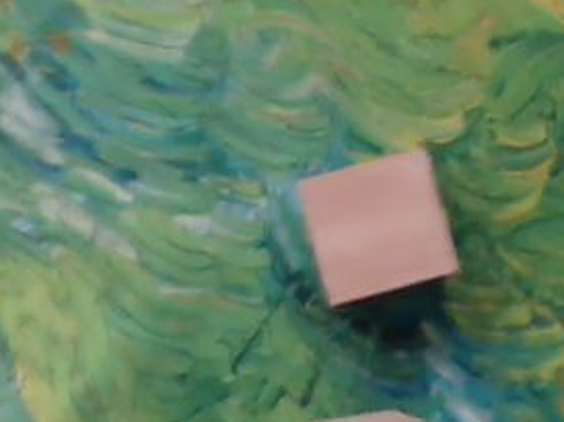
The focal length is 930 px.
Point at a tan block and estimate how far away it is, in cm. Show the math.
Pixel: (373, 211)
Edges: (312, 244), (443, 209)
Apparent span = √((443 - 312)² + (244 - 209)²) = 136 px
Real span ≈ 6.1 cm
Distance = focal length · real span / apparent span = 930 · 6.1 / 136 = 41.7 cm
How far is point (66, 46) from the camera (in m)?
0.47
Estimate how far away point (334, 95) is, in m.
0.47
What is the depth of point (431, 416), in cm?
47.1
